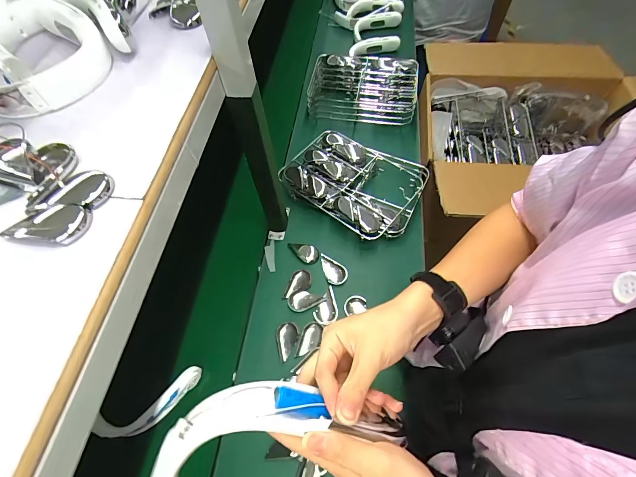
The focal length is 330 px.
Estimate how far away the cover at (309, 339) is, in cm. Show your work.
Edges: (312, 322), (304, 356)
True span ≈ 7.4 cm
Span in the image = √((312 - 304)² + (356 - 322)²) = 35 px
Depth = focal length · true span / span in the image = 330 · 7.4 / 35 = 69.8 cm
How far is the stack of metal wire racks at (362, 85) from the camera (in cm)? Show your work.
Edges: (308, 86), (417, 93)
True span ≈ 35.4 cm
Span in the image = √((417 - 308)² + (93 - 86)²) = 109 px
Depth = focal length · true span / span in the image = 330 · 35.4 / 109 = 107.2 cm
